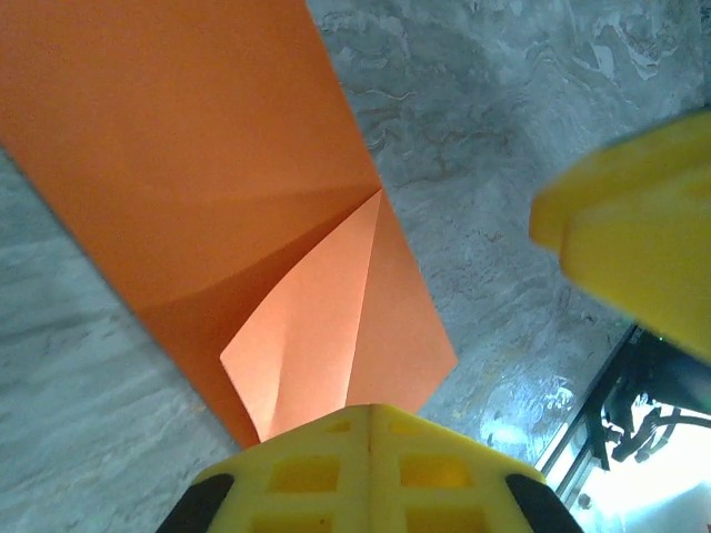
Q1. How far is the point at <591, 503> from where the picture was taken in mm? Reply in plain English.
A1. The point at <591, 503> sits 325 mm from the camera.

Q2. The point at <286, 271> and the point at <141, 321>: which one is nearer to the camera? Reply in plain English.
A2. Between the point at <286, 271> and the point at <141, 321>, the one more in the foreground is the point at <141, 321>.

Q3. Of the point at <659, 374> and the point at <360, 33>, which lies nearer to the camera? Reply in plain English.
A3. Of the two, the point at <659, 374> and the point at <360, 33>, the one nearest the camera is the point at <360, 33>.

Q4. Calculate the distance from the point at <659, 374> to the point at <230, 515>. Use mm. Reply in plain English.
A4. The distance separating the point at <659, 374> and the point at <230, 515> is roughly 382 mm.

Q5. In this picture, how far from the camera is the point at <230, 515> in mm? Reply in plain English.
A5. The depth of the point at <230, 515> is 55 mm.

